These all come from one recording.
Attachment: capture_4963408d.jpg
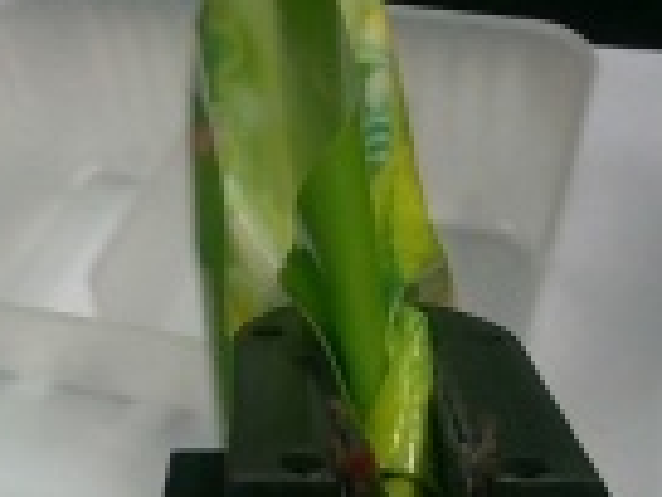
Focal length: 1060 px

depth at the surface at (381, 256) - 9.7 centimeters
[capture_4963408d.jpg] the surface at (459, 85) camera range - 40.9 centimeters
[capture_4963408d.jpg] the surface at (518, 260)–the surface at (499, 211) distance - 2.2 centimeters
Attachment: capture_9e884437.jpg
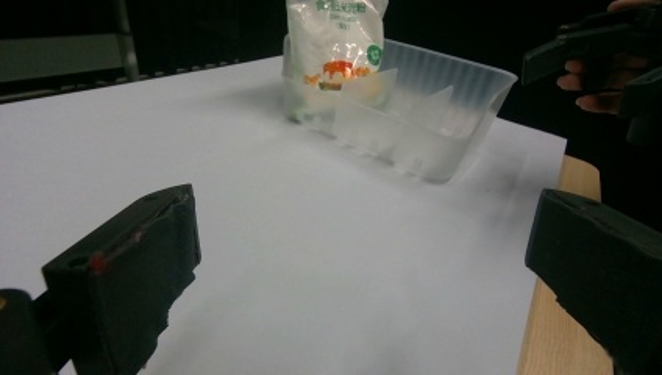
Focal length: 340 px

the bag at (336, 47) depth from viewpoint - 39.4 centimeters
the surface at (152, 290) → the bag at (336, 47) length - 37.4 centimeters
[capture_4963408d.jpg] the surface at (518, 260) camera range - 43.0 centimeters
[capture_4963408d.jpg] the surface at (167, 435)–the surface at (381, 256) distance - 29.4 centimeters
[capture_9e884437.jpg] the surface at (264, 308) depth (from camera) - 19.2 centimeters
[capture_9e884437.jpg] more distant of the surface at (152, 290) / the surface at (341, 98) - The surface at (341, 98)
